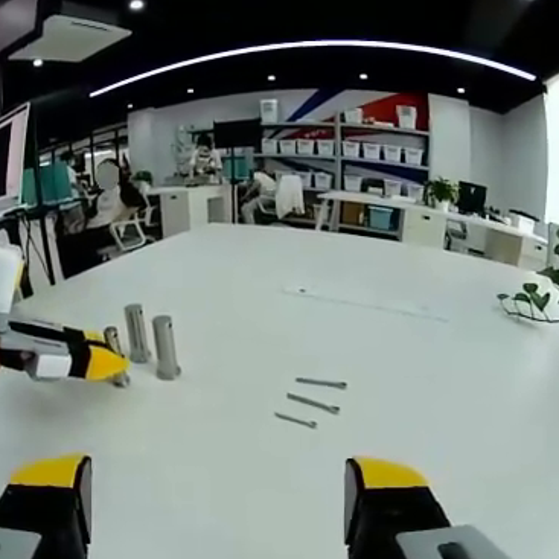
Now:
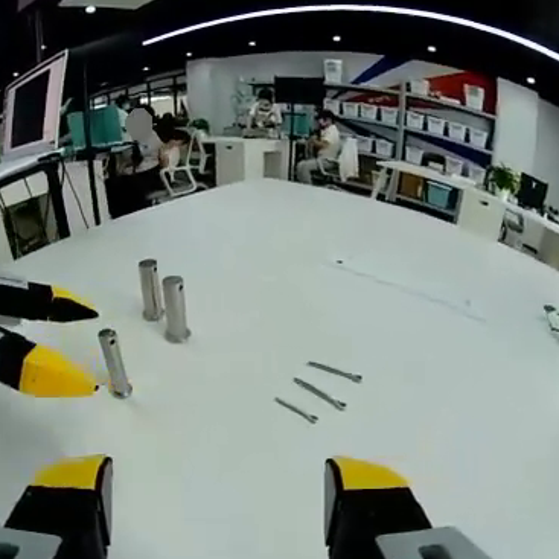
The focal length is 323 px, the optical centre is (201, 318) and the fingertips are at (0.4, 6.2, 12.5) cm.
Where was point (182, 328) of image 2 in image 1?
[173, 365]
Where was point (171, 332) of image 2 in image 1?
[162, 371]
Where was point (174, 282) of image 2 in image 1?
[163, 321]
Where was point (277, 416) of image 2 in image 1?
[277, 428]
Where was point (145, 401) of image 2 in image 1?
[145, 430]
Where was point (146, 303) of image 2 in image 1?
[133, 347]
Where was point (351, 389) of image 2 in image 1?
[339, 395]
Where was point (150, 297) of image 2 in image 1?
[136, 341]
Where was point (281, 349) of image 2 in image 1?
[265, 372]
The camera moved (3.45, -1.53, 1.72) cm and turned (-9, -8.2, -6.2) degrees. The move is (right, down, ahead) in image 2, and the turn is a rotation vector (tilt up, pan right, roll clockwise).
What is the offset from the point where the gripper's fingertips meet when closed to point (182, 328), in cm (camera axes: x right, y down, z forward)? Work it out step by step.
Match in image 1: (173, 365)
Lens distortion: small
Corrected for the turn = (173, 365) rotated by (9, 8.2, 6.2) degrees = (217, 313)
Shift in x = 217 − 182 = 35 px
Pixels from centre = 217 − 201 = 16 px
Depth = (focal length × move right − pixels from centre × move ahead) / shift = (323 × 3.45 − 16 × 1.72) / 35 = (1114.35 − 27.52) / 35 = 1086.83 / 35 = 31.1 cm
Right of the camera = (x − centre x) × depth / focal length = (182 − 201) × 31.1 / 323 = -1.8 cm
Down from the camera = (y − centre y) × depth / focal length = (328 − 318) × 31.1 / 323 = 1.0 cm
From the fingertips = (right, down, depth) − fingertips = (-1.8, 1.0, 31.1) − (0.4, 6.2, 12.5) = (-2.2, -5.2, 18.6) cm
Is that point where the fingertips would close? no
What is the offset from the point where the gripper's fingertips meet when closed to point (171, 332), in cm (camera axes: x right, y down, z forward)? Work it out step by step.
Match in image 1: (162, 371)
Lens distortion: small
Corrected for the turn = (162, 371) rotated by (9, 8.2, 6.2) degrees = (206, 318)
Shift in x = 206 − 171 = 35 px
Pixels from centre = 206 − 201 = 5 px
Depth = (focal length × move right − pixels from centre × move ahead) / shift = (323 × 3.45 − 5 × 1.72) / 35 = (1114.35 − 8.6) / 35 = 1105.75 / 35 = 31.6 cm
Right of the camera = (x − centre x) × depth / focal length = (171 − 201) × 31.6 / 323 = -2.9 cm
Down from the camera = (y − centre y) × depth / focal length = (332 − 318) × 31.6 / 323 = 1.4 cm
From the fingertips = (right, down, depth) − fingertips = (-2.9, 1.4, 31.6) − (0.4, 6.2, 12.5) = (-3.3, -4.8, 19.1) cm
Is that point where the fingertips would close? no
